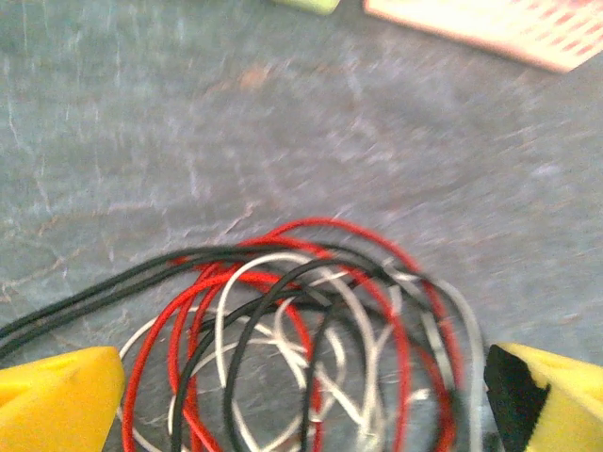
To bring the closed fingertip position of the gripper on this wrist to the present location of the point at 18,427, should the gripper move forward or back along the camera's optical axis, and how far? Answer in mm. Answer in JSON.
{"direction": "back", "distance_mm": 30}

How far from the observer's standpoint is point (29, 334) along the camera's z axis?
122 millimetres

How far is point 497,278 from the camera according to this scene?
20.4 cm

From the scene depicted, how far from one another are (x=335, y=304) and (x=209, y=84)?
0.403 ft

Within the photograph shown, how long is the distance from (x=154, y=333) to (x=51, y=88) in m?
0.113

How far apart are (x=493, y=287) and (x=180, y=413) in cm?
16.8

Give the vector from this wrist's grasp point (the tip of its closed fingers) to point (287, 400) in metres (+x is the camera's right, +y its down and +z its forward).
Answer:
(-0.005, 0.034, 0.052)

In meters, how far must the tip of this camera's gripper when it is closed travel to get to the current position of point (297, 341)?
0.063

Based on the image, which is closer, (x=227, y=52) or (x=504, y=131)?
(x=227, y=52)

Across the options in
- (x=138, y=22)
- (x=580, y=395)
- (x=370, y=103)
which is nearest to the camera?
(x=580, y=395)

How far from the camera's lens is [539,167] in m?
0.250

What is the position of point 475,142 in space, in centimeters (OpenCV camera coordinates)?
(11.4, -5.4, 23.6)

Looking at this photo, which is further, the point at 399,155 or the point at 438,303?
the point at 399,155

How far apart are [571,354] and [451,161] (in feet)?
0.415

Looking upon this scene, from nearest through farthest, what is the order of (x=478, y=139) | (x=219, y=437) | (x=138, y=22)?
(x=219, y=437) → (x=138, y=22) → (x=478, y=139)

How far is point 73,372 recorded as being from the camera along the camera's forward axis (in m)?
0.077

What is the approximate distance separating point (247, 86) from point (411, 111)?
4.01 inches

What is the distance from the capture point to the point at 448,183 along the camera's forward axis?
0.707 ft

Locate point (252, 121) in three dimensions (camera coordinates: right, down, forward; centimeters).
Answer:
(-2.2, -5.2, 18.4)

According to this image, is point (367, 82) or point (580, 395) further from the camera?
point (367, 82)

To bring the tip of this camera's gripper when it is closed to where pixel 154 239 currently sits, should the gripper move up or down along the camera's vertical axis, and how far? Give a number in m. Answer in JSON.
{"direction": "up", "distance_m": 0.030}

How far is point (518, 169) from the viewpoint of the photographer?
0.242 m

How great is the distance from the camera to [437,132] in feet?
0.746

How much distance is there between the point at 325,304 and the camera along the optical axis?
0.149 m

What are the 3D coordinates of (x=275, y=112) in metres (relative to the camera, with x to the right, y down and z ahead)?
(-0.011, -0.059, 0.191)

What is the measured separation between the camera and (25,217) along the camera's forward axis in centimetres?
13.7

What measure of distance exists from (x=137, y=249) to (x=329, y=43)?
0.163m
